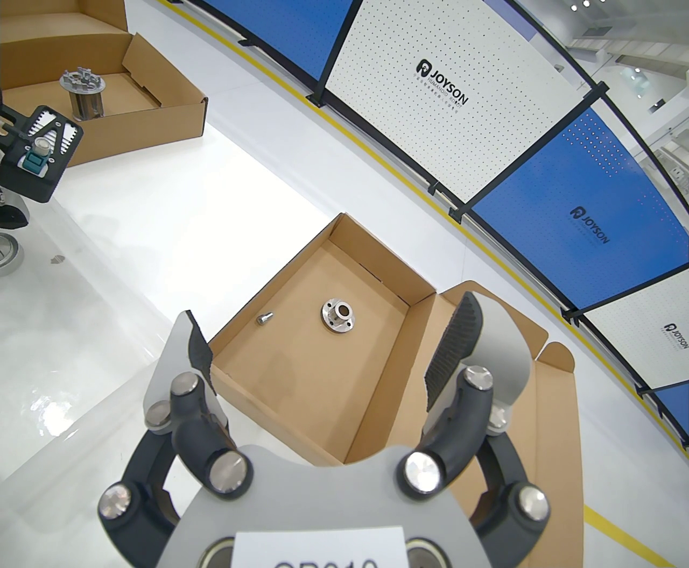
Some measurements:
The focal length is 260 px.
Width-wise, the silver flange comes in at 4.7 cm.
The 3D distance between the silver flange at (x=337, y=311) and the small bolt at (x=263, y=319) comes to 10.4 cm.
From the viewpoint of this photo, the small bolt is 33.3 cm away.
